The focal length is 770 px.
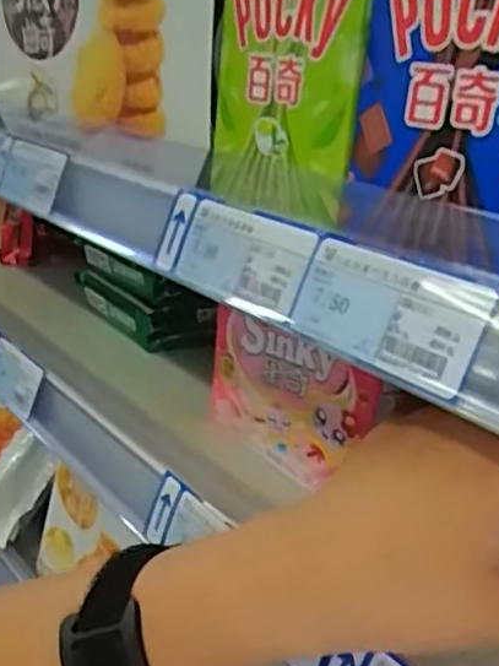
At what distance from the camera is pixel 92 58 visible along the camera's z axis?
16.88 inches

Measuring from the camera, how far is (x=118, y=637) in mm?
283

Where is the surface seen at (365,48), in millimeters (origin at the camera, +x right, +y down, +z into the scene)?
(41, -100, 273)

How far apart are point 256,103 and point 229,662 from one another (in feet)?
0.712

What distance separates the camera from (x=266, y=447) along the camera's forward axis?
17.98 inches

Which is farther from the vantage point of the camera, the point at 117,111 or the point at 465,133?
the point at 117,111

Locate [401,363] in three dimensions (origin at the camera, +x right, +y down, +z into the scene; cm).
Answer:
(4.9, 1.0, 25.4)

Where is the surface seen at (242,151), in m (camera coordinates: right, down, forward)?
(-0.003, -0.078, 0.334)

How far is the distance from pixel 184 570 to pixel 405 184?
0.537 feet

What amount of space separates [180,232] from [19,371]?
0.839 feet

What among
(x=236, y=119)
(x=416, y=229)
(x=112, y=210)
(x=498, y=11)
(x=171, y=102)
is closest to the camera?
(x=498, y=11)

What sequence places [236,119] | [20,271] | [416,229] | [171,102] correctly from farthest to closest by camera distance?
[20,271]
[171,102]
[236,119]
[416,229]

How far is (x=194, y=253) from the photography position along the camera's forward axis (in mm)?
344

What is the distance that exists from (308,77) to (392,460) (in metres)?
0.146

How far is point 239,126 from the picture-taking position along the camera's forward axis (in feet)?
1.114

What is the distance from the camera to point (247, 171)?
0.332 m

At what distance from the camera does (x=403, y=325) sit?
0.838 feet

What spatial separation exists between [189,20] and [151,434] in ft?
0.916

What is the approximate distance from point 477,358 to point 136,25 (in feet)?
0.845

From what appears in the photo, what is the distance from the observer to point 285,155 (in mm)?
313

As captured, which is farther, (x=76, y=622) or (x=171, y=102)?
(x=171, y=102)

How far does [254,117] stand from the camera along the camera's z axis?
1.063 ft

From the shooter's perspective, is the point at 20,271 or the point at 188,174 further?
the point at 20,271
